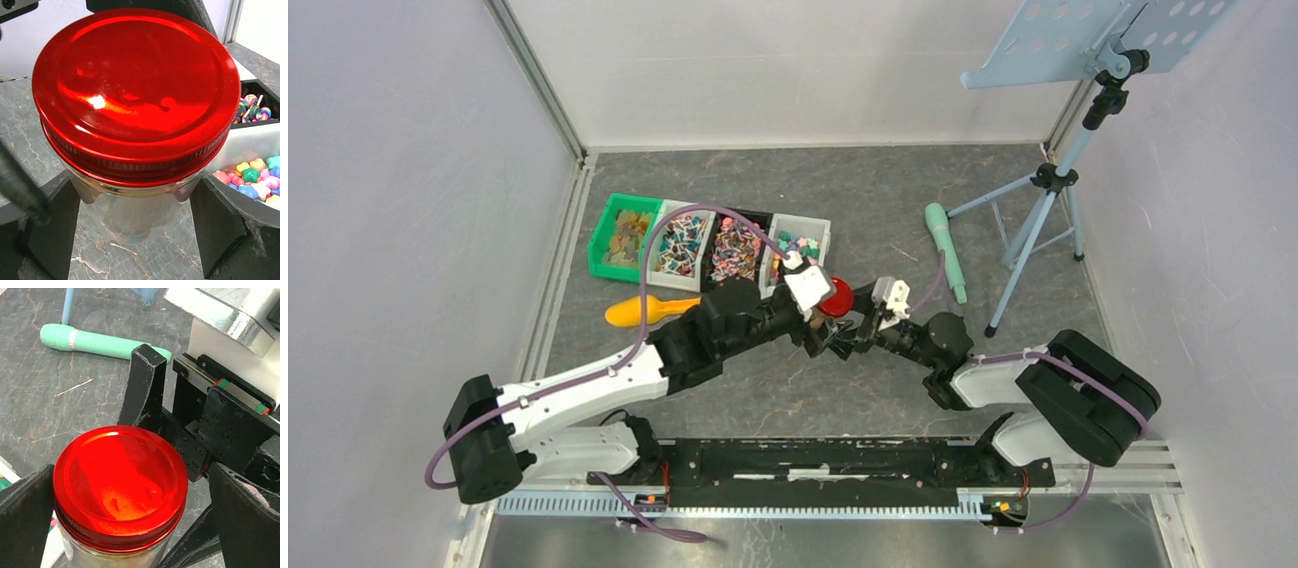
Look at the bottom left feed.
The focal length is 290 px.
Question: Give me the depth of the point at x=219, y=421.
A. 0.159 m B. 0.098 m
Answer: A

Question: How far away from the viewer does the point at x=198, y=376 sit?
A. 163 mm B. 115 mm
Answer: A

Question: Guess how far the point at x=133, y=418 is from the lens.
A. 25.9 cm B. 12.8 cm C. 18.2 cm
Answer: C

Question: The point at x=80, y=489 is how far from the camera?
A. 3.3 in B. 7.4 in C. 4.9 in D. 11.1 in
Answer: C

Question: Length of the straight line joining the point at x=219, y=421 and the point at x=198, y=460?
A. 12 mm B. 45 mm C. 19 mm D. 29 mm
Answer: B

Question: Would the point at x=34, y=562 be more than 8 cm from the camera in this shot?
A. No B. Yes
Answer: B

